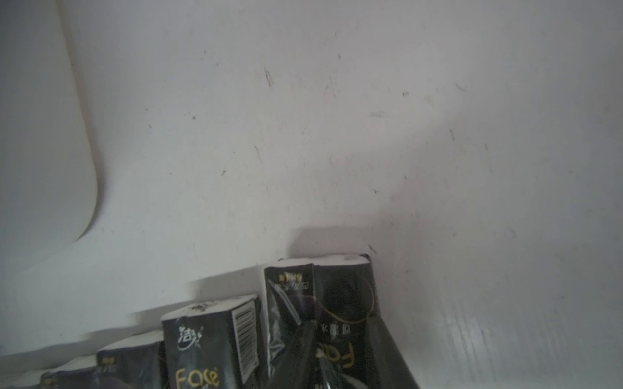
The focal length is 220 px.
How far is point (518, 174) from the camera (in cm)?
9.2
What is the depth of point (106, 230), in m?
0.146
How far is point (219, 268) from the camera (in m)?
0.125
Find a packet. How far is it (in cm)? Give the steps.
Pixel: (209, 340)
Edge pixels: (164, 342), (257, 341)
Size in the image = √((257 - 164)² + (342 - 341)²) = 93 px
Real size ≈ 4.1 cm
Distance = focal length × real size / size in the image = 220 × 4.1 / 93 = 9.7 cm
